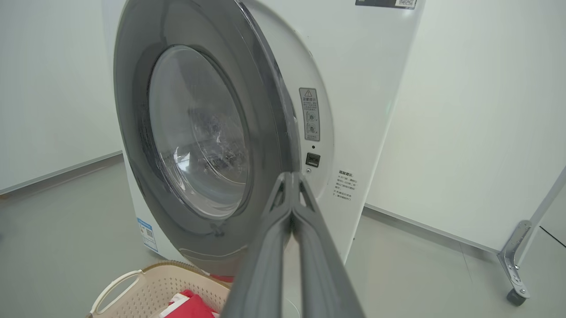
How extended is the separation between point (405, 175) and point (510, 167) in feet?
0.98

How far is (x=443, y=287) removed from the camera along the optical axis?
2.227 ft

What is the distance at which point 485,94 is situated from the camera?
0.61 m

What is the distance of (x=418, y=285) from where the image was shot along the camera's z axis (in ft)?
2.22

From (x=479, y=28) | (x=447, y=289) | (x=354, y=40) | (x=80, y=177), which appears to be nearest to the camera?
(x=354, y=40)

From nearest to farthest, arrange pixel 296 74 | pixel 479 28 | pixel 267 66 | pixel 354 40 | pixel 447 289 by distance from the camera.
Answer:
pixel 267 66 → pixel 354 40 → pixel 296 74 → pixel 479 28 → pixel 447 289

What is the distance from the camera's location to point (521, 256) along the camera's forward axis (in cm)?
73.0

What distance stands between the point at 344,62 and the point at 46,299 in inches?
32.83

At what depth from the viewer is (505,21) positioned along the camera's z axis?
1.751 feet

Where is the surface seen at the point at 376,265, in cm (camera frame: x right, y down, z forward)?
(32.0, 36.4, 73.3)

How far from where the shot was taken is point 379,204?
916mm

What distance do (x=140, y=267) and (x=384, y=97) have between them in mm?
747

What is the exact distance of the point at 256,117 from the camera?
21.6cm

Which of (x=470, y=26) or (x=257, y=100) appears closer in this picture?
(x=257, y=100)

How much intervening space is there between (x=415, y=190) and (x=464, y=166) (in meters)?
0.18

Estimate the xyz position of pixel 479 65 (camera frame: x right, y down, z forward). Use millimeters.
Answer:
(558, -261, 594)

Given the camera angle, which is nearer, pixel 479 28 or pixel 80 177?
pixel 479 28

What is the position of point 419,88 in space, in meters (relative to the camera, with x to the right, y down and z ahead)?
(0.439, -0.221, 0.691)

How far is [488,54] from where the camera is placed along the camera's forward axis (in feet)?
1.89

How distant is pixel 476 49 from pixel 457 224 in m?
0.60

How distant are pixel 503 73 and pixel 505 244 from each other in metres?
0.59

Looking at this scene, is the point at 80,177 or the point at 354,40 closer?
the point at 354,40

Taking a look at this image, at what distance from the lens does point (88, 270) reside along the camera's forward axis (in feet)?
1.91
